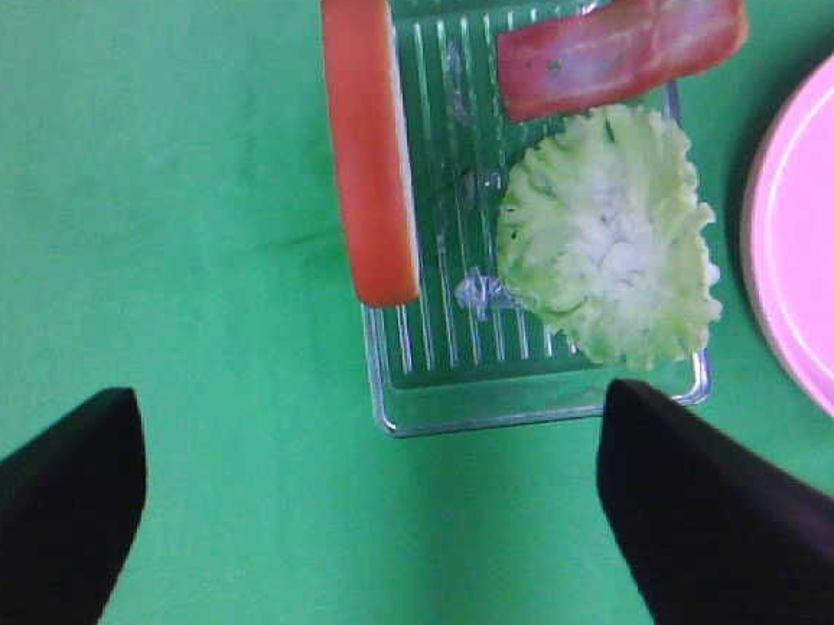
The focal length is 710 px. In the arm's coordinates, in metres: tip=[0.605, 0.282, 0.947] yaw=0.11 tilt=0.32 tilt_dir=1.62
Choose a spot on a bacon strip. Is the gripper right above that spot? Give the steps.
Bacon strip: pixel (678, 25)
Spot straight below the gripper: (349, 297)
Gap right in the picture ≈ 0.121 m
Gap up in the picture ≈ 0.111 m
Picture right, in the arm's axes = (cos(yaw), sin(yaw)) = (cos(0.11), sin(0.11)) = (0.994, 0.110)
Picture up, in the arm's axes = (-sin(yaw), cos(yaw)) = (-0.110, 0.994)
Move = gap right × picture right + gap up × picture up = 0.121 × (0.994, 0.110) + 0.111 × (-0.110, 0.994) = (0.108, 0.124) m
Goal = tip + move = (0.605, 0.282) + (0.108, 0.124) = (0.713, 0.406) m
Length of the move = √(0.108² + 0.124²) = 0.164 m
Lined up (within 0.02 m)? 0.164 ≥ 0.02, so no
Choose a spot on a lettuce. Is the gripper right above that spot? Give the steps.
Lettuce: pixel (600, 246)
Spot straight below the gripper: (349, 297)
Gap right in the picture ≈ 0.114 m
Gap up in the picture ≈ 0.026 m
Picture right, in the arm's axes = (cos(yaw), sin(yaw)) = (cos(0.11), sin(0.11)) = (0.994, 0.110)
Picture up, in the arm's axes = (-sin(yaw), cos(yaw)) = (-0.110, 0.994)
Move = gap right × picture right + gap up × picture up = 0.114 × (0.994, 0.110) + 0.026 × (-0.110, 0.994) = (0.110, 0.038) m
Goal = tip + move = (0.605, 0.282) + (0.110, 0.038) = (0.715, 0.320) m
Length of the move = √(0.110² + 0.038²) = 0.116 m
Lined up (within 0.02 m)? 0.116 ≥ 0.02, so no
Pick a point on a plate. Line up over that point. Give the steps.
Plate: pixel (787, 243)
Spot straight below the gripper: (349, 297)
Gap right in the picture ≈ 0.195 m
Gap up in the picture ≈ 0.030 m
Picture right, in the arm's axes = (cos(yaw), sin(yaw)) = (cos(0.11), sin(0.11)) = (0.994, 0.110)
Picture up, in the arm's axes = (-sin(yaw), cos(yaw)) = (-0.110, 0.994)
Move = gap right × picture right + gap up × picture up = 0.195 × (0.994, 0.110) + 0.030 × (-0.110, 0.994) = (0.191, 0.051) m
Goal = tip + move = (0.605, 0.282) + (0.191, 0.051) = (0.796, 0.333) m
Length of the move = √(0.191² + 0.051²) = 0.198 m
Lined up before moving (within 0.02 m)? 0.198 ≥ 0.02, so no
